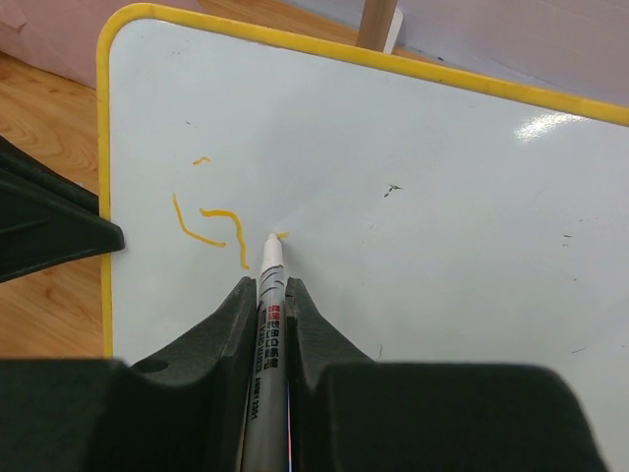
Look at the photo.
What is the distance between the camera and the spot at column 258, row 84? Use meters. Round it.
Estimated at 0.17m.
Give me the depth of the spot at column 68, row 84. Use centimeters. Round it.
Looks like 46cm.
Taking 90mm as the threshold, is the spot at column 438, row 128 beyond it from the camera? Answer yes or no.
Yes
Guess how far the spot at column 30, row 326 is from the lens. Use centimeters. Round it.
Maybe 34cm.
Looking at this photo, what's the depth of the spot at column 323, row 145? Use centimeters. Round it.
Its depth is about 18cm.
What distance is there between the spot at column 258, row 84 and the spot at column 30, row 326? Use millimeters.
It comes to 304mm.
